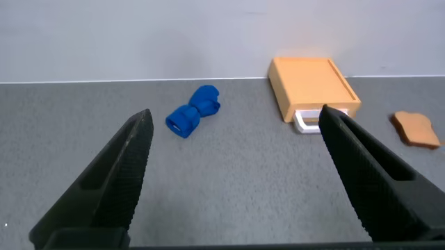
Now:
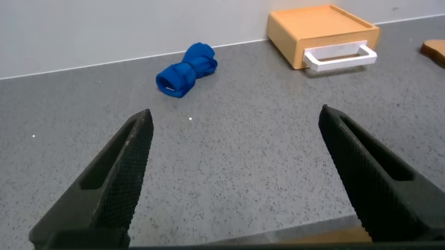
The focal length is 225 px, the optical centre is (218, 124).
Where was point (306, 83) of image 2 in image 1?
[292, 140]
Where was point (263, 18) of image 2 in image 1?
[267, 59]
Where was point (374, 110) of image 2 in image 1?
[338, 179]
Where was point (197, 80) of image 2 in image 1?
[200, 120]
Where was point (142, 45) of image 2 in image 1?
[153, 69]
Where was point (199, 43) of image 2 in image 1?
[206, 85]
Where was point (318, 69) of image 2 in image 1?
[303, 131]
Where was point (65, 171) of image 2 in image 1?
hidden
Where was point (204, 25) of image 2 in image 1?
[212, 60]
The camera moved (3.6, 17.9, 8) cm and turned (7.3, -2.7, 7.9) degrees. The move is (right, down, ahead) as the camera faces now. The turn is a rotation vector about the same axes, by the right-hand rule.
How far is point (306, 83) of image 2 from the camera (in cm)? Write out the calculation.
Same point in image 1: (292, 140)
Lens distortion: small
Without the rotation = (292, 140) rotated by (-7.3, 2.7, -7.9) degrees = (309, 158)
Parallax in y = 158 - 83 = 75 px
Pixels from centre = 158 - 124 = 34 px
Depth = (focal length · move down - pixels from centre · move ahead) / parallax = (225 · 17.9 - 34 · 8) / 75 = (4027.5 - 272) / 75 = 3755.5 / 75 = 50.1 cm
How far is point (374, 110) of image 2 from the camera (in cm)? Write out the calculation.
Same point in image 1: (338, 179)
Lens distortion: small
Without the rotation = (338, 179) rotated by (-7.3, 2.7, -7.9) degrees = (366, 193)
Parallax in y = 193 - 110 = 83 px
Pixels from centre = 193 - 124 = 69 px
Depth = (focal length · move down - pixels from centre · move ahead) / parallax = (225 · 17.9 - 69 · 8) / 83 = (4027.5 - 552) / 83 = 3475.5 / 83 = 41.9 cm
